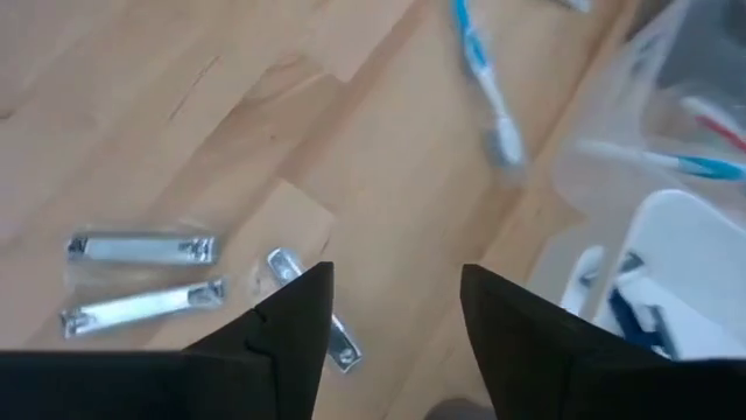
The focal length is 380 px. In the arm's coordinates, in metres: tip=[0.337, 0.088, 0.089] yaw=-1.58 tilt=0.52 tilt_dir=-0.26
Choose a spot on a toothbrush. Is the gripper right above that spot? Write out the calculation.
Toothbrush: pixel (506, 141)
Where the gripper would land: (362, 268)
Error right in the picture ≈ 0.091 m
Error up in the picture ≈ 0.080 m
Picture right, in the arm's axes = (cos(yaw), sin(yaw)) = (cos(-1.58), sin(-1.58)) = (-0.009, -1.000)
Picture up, in the arm's axes = (-sin(yaw), cos(yaw)) = (1.000, -0.009)
Move = error right × picture right + error up × picture up = 0.091 × (-0.009, -1.000) + 0.080 × (1.000, -0.009) = (0.079, -0.092) m
Target = tip + move = (0.337, 0.088) + (0.079, -0.092) = (0.416, -0.004) m
Distance to move = √(0.079² + (-0.092)²) = 0.121 m
Lined up (within 0.02 m)? 0.121 ≥ 0.02, so no
